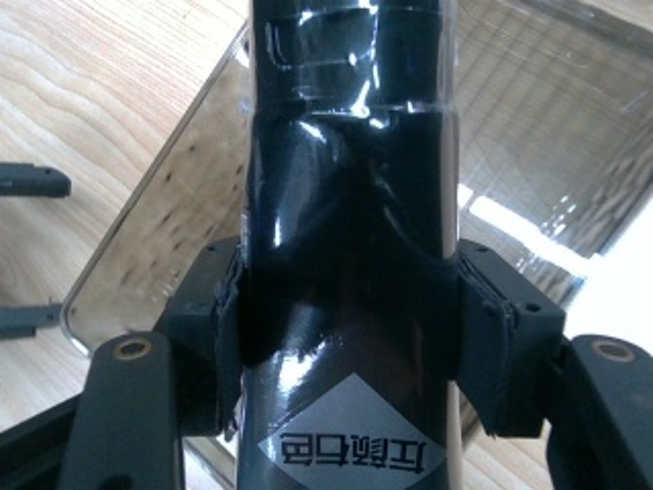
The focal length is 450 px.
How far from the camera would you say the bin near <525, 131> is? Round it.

Roughly 22cm from the viewpoint.

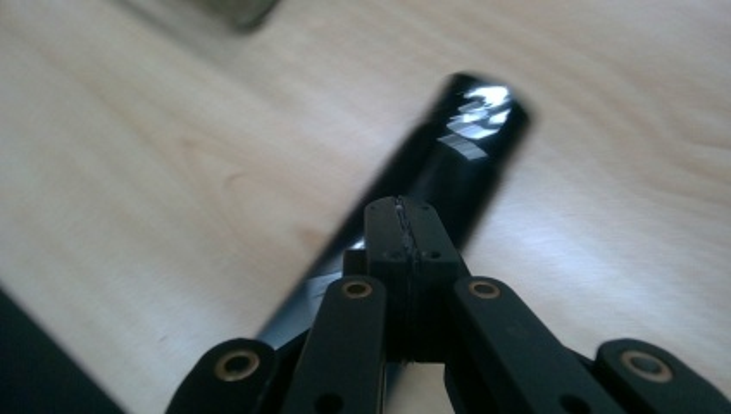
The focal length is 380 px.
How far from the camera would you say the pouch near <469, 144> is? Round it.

Roughly 16cm from the viewpoint.

